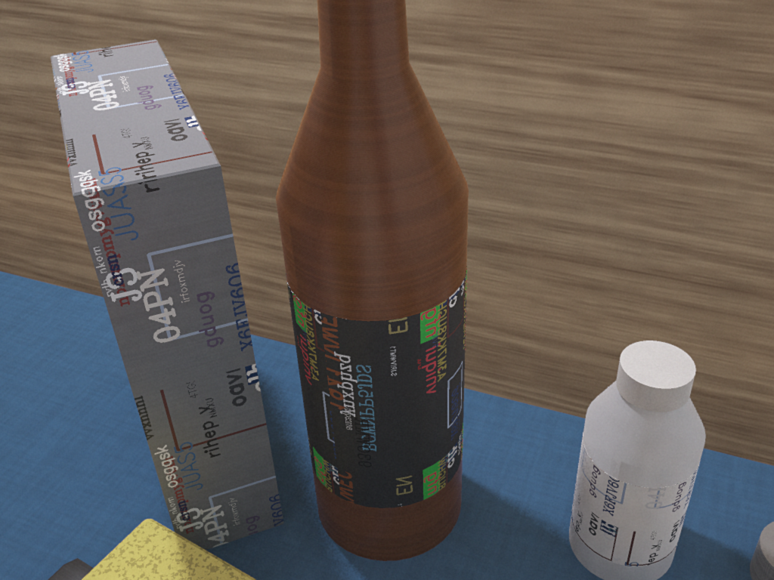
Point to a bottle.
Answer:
(637, 465)

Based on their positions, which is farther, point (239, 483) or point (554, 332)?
point (554, 332)

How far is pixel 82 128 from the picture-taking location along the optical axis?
1.075ft

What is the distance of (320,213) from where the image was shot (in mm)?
292

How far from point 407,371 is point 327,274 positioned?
0.181 feet

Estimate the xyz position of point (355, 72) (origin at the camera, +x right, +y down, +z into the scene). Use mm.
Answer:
(-11, -74, 276)

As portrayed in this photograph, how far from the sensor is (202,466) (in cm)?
37.5

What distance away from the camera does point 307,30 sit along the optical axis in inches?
21.48

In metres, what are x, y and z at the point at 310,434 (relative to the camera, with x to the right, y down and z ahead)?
(-0.036, 0.068, 0.378)

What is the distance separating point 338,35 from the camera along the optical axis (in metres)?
0.271

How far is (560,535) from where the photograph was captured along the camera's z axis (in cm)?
40.7

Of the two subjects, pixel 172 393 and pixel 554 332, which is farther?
pixel 554 332

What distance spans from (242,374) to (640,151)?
29.2 cm

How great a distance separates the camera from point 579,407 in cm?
63.7

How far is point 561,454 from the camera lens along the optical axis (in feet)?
1.477

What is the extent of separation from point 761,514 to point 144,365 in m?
0.312

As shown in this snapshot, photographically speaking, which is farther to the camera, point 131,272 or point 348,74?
point 131,272

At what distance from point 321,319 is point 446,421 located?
0.082m
